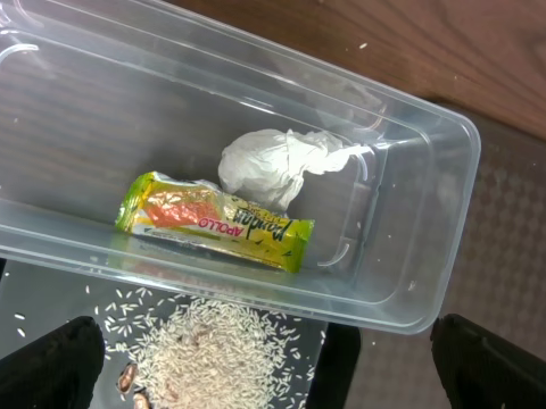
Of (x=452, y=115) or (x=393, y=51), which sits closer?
(x=452, y=115)

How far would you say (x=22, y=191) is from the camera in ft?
0.826

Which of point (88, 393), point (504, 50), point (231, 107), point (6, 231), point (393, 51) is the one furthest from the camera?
point (504, 50)

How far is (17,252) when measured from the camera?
164 mm

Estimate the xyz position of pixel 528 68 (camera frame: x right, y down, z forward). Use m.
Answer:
(0.246, -0.131, 0.358)

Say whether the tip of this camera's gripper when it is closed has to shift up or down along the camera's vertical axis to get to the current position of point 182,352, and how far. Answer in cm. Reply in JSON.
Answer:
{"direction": "down", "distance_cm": 8.1}

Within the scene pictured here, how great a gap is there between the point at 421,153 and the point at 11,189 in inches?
11.16

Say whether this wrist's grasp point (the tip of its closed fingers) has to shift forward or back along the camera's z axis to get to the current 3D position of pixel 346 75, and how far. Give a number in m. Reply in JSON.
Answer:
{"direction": "forward", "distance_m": 0.105}

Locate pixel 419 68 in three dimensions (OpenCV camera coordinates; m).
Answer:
(0.129, -0.120, 0.328)

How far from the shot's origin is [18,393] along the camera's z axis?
0.209ft

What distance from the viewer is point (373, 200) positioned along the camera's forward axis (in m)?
0.314

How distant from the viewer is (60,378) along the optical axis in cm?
7.7

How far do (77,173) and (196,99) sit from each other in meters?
0.101

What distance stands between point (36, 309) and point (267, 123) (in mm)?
218

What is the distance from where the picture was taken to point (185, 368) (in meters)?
0.285

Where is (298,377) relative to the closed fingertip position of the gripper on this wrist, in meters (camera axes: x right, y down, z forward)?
(0.024, 0.112, 0.214)

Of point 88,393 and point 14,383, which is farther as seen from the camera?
point 88,393

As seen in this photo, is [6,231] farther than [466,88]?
No

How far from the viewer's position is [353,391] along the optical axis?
0.323 metres

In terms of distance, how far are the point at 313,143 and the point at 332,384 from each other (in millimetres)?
205

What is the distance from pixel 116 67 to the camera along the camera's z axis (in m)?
0.263

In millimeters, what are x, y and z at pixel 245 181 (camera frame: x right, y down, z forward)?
(-20, -16, 259)

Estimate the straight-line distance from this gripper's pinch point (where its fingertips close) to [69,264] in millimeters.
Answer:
118

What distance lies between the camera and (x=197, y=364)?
0.941ft

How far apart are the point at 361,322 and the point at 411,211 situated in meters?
0.090

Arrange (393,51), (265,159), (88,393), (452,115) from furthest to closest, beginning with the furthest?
(393,51), (265,159), (452,115), (88,393)

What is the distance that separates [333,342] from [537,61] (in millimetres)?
332
